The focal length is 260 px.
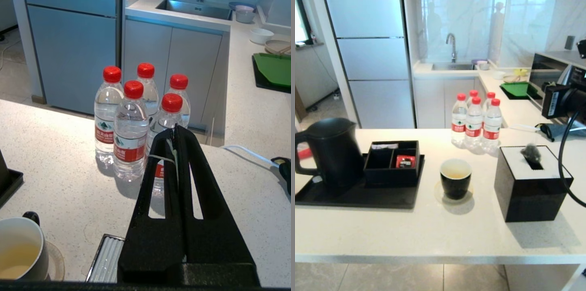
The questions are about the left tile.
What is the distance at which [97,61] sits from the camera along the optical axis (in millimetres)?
1655

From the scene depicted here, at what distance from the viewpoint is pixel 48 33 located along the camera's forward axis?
1662mm

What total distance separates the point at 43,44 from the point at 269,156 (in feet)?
5.313

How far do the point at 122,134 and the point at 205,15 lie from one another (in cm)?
147.9

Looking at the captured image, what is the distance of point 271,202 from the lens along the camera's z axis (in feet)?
1.685

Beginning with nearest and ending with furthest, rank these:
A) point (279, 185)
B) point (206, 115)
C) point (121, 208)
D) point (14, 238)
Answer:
1. point (14, 238)
2. point (121, 208)
3. point (279, 185)
4. point (206, 115)

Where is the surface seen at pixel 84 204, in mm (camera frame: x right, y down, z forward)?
(-113, 109, 487)

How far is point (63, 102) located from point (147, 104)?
5.303 ft

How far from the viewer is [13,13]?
326.0 cm

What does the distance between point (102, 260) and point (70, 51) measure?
5.417ft

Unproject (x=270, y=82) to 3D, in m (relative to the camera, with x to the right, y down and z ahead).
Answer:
(0.438, -0.222, 0.901)

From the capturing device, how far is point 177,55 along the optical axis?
1560 millimetres

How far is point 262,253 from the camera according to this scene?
0.432 m

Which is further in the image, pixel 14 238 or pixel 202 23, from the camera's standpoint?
pixel 202 23

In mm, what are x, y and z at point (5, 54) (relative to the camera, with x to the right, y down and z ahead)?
(-1431, -929, 2694)

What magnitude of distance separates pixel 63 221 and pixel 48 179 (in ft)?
0.355

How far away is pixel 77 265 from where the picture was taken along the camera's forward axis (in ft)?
1.315

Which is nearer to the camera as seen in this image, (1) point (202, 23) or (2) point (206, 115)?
(1) point (202, 23)

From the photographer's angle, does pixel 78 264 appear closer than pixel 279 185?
Yes

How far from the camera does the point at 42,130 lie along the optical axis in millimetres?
639

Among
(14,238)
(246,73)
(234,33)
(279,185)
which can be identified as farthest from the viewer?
(234,33)

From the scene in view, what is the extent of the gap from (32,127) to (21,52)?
2504mm

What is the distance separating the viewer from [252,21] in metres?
1.485
